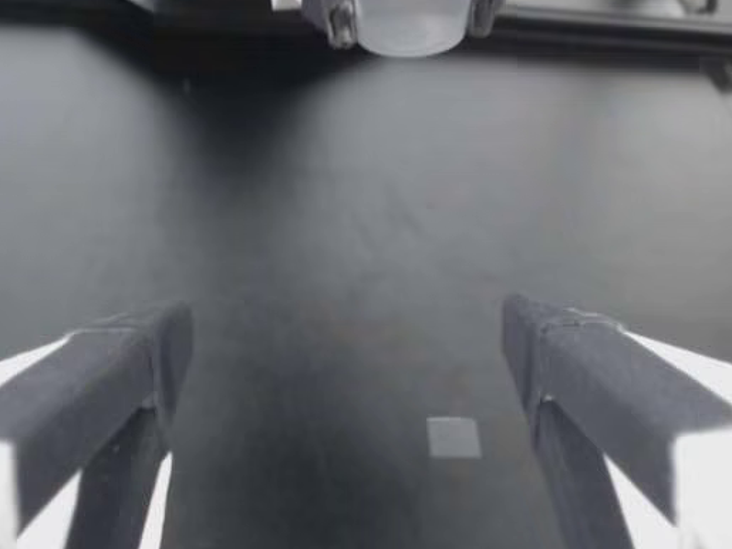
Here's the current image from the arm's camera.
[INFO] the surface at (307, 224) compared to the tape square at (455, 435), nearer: tape square at (455, 435)
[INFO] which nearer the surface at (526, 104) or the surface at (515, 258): surface at (515, 258)
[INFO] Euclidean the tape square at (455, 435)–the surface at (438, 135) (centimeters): 20
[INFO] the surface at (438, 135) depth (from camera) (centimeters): 48
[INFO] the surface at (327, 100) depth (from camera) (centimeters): 50
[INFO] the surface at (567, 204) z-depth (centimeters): 45
